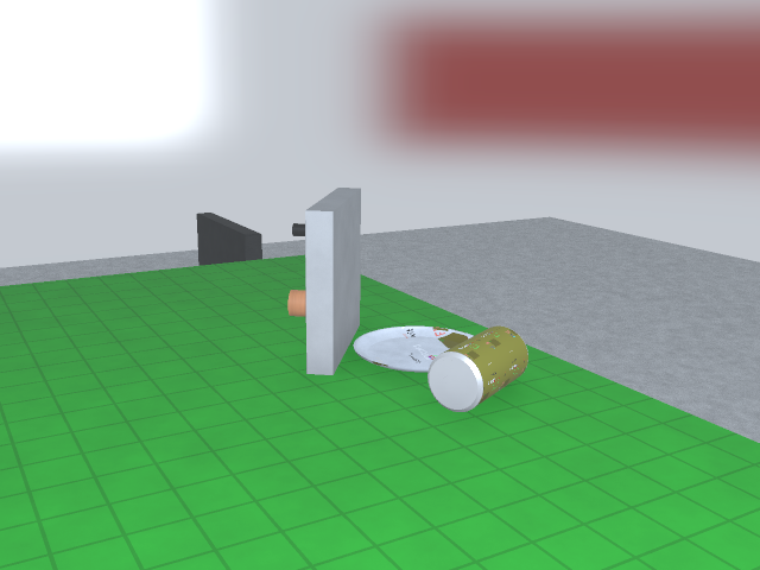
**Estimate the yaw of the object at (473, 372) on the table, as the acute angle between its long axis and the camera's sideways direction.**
56°

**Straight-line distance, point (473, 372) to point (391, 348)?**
0.23 m

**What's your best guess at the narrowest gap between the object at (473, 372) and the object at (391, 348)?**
0.01 m

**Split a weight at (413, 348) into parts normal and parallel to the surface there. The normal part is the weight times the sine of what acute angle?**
90°

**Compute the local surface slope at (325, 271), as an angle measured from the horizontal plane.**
90°

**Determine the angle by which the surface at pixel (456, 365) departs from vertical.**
1°

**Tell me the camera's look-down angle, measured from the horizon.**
14°

